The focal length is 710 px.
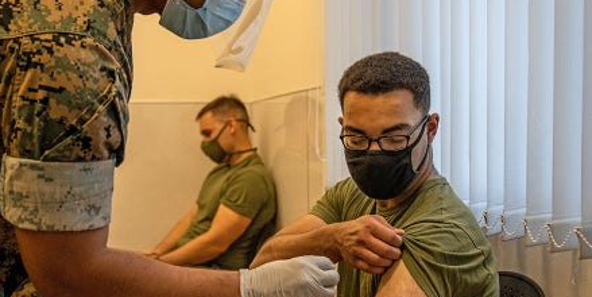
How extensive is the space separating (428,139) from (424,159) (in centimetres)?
5

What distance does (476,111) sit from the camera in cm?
180

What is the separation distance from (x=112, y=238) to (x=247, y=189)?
110 cm

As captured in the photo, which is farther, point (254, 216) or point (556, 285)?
point (254, 216)

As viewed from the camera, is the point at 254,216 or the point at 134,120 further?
the point at 134,120

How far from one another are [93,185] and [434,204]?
880 mm

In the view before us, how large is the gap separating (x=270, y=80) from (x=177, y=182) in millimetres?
956

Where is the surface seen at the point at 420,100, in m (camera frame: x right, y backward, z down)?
(0.28, -1.64, -0.11)

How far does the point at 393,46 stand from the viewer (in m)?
2.18

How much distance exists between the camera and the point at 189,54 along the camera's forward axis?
4.11 metres

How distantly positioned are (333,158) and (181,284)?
1.65m

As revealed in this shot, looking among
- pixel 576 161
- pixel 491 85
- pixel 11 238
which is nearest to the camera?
pixel 11 238

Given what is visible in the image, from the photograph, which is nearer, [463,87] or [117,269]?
[117,269]

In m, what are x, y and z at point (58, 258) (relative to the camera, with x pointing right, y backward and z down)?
(-0.30, -0.89, 0.14)

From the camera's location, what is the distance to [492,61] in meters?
1.71

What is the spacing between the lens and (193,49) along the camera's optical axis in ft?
13.5

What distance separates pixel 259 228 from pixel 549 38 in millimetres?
2020

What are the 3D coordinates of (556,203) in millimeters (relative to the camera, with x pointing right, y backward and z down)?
(540, -1473, 113)

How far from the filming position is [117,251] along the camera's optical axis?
0.94 metres

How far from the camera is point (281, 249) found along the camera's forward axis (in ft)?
5.87

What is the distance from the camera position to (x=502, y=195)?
5.66 ft

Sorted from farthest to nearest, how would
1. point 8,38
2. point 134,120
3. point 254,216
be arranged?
point 134,120 > point 254,216 > point 8,38

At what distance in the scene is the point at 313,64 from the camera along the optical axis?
2872 mm
